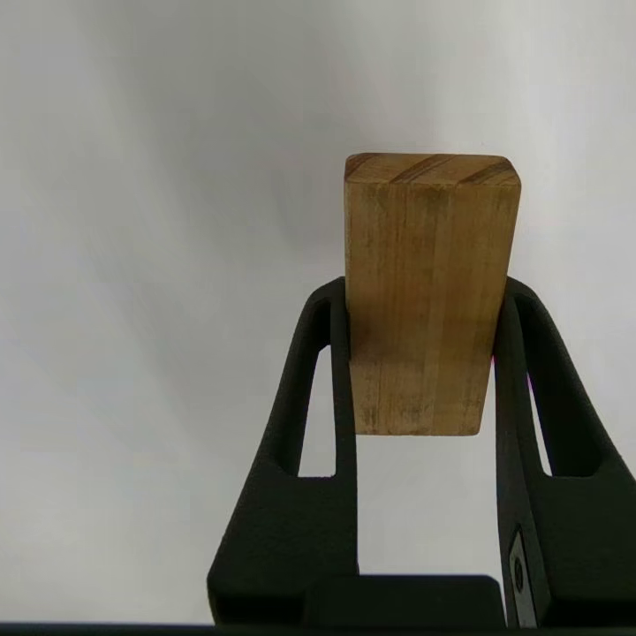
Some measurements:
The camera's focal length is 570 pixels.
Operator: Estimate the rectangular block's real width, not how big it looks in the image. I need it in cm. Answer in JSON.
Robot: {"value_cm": 3.2}
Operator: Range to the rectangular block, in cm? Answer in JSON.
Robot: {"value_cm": 10.6}
